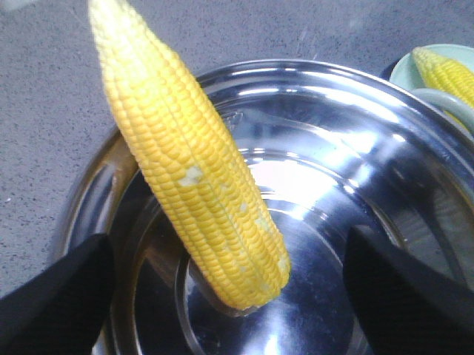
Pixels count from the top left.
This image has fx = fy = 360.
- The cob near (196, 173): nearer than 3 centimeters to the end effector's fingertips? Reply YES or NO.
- NO.
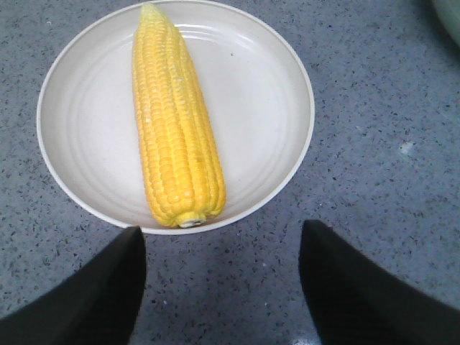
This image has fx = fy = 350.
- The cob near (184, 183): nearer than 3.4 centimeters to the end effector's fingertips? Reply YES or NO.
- NO.
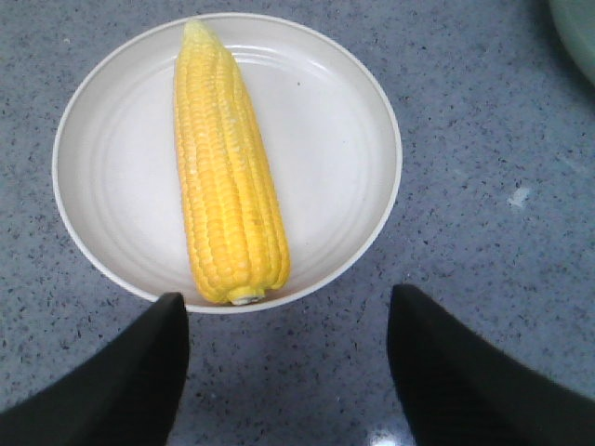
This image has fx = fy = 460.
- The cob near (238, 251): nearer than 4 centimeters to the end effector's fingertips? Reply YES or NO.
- NO.
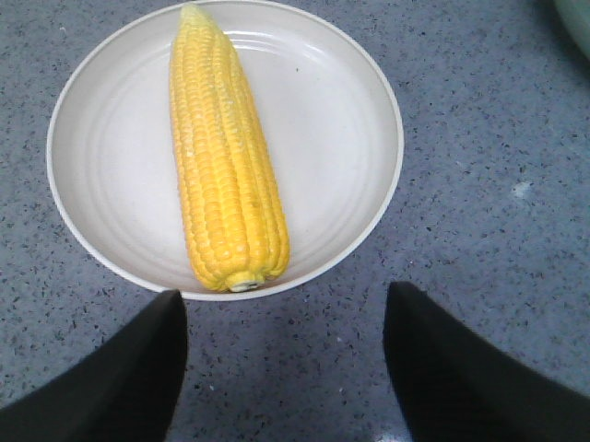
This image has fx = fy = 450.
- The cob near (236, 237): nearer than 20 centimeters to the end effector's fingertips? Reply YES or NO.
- YES.
